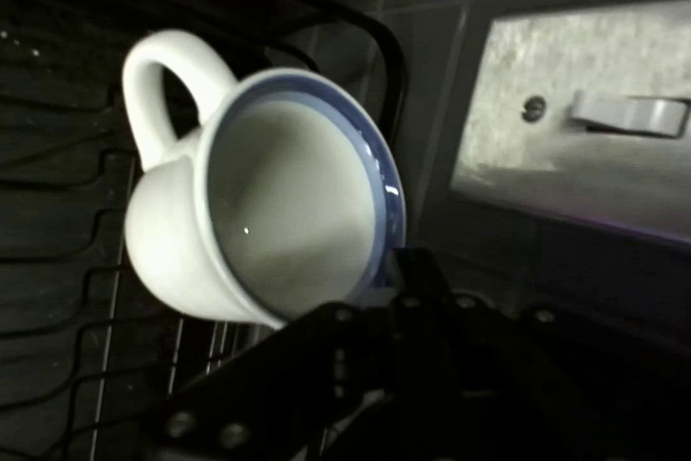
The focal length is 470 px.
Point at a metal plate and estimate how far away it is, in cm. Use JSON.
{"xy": [608, 169], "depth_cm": 13.8}
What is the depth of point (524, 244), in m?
0.160
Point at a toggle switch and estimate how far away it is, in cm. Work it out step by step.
Pixel: (630, 116)
Edge pixels: (628, 134), (630, 95)
Size in the image = sqrt((630 - 628)**2 + (134 - 95)**2) = 39 px
Actual size ~ 1.1 cm
Distance = focal length * actual size / size in the image = 470 * 1.1 / 39 = 13.3 cm
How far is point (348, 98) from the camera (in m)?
0.183
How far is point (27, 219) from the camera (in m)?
0.205
